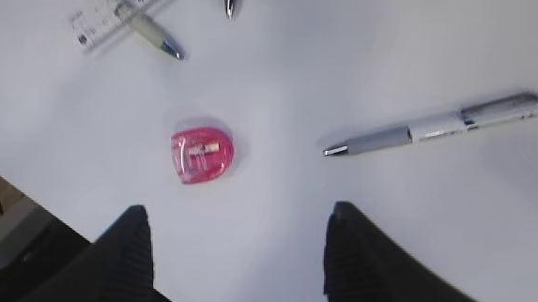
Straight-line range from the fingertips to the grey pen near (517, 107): 9.3 inches.
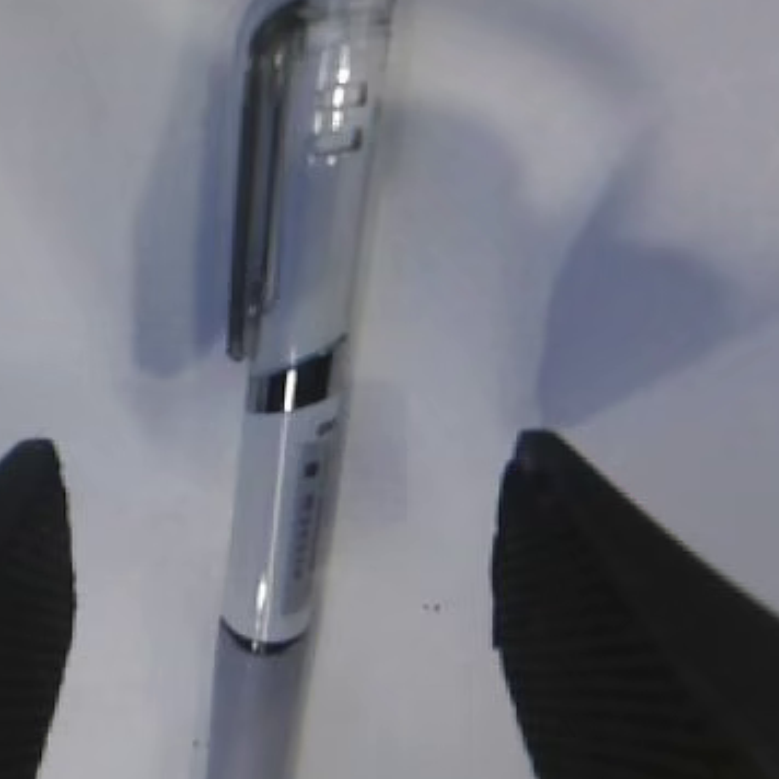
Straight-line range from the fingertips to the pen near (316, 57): 1.8 inches.
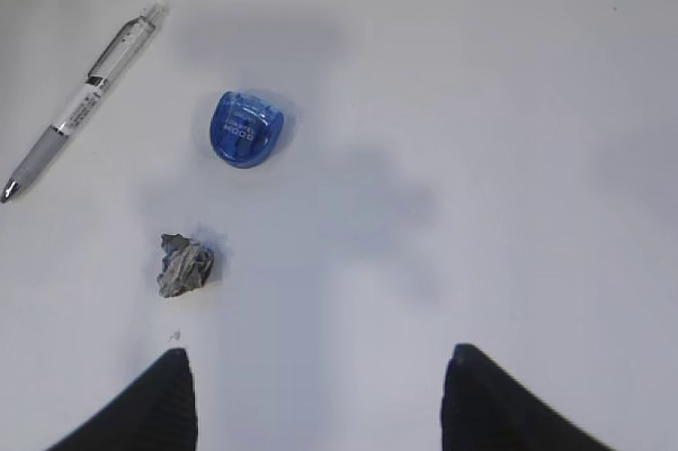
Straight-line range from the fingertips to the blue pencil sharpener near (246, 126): 8.3 inches.
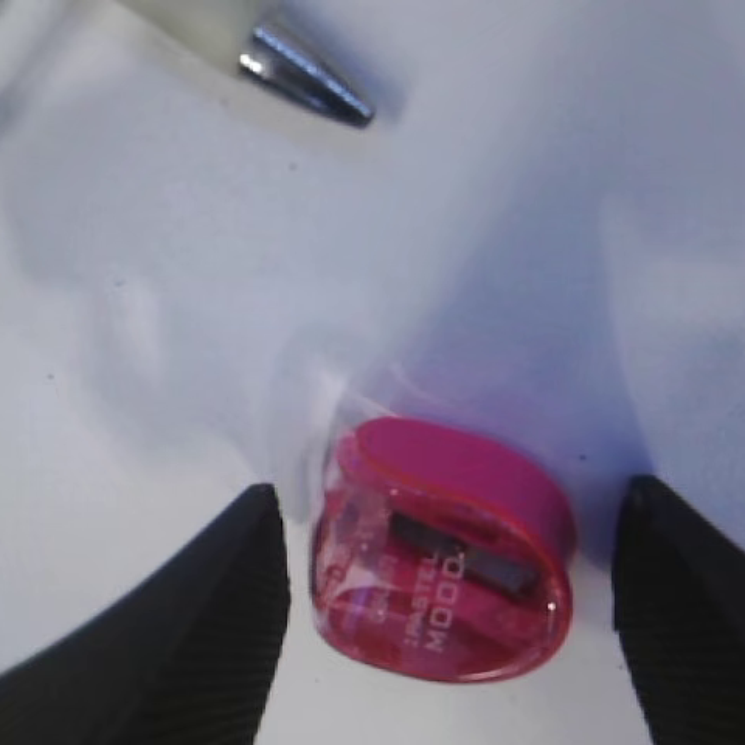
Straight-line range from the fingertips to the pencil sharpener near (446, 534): 0.5 inches.
